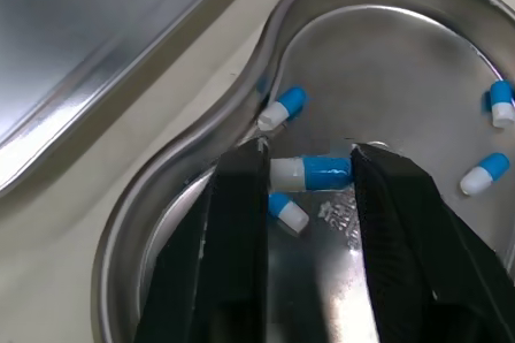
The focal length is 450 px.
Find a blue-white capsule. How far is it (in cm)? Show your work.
Position in the image: (496, 164)
Edge pixels: (463, 192), (505, 156)
Apparent size = √((505 - 463)² + (192 - 156)²) = 55 px
Real size ≈ 1.9 cm
Distance = focal length × real size / apparent size = 450 × 1.9 / 55 = 15.5 cm
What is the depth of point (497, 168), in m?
0.150
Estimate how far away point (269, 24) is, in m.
0.152
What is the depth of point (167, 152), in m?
0.131
